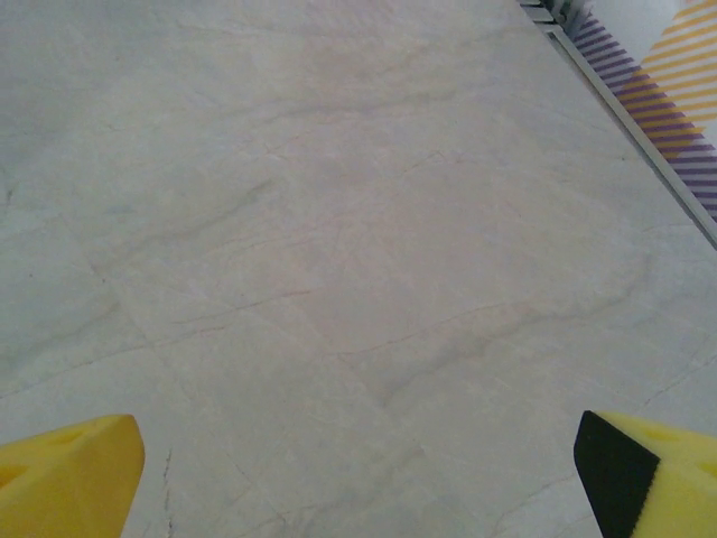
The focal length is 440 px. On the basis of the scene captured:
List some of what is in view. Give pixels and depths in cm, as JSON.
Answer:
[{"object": "metal frame rail", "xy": [623, 113], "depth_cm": 33.1}]

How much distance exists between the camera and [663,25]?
0.35 m

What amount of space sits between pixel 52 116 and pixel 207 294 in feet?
0.49

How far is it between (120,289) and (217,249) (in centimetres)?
4.5

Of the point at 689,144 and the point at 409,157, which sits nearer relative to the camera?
the point at 409,157

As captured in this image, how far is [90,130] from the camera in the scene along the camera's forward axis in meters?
0.24

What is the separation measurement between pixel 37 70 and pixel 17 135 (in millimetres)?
58

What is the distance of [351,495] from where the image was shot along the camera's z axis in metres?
0.16

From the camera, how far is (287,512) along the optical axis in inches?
5.98

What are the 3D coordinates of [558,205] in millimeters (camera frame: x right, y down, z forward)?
(118, -37, 252)

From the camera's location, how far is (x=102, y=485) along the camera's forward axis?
80mm

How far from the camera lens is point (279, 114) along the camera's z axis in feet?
0.87

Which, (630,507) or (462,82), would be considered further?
(462,82)

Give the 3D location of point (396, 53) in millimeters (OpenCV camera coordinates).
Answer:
(31, -157, 317)

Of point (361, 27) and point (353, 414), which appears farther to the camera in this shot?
point (361, 27)

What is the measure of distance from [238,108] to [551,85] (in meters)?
0.23

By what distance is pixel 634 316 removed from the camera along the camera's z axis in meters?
0.22

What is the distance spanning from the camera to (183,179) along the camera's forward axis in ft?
0.75
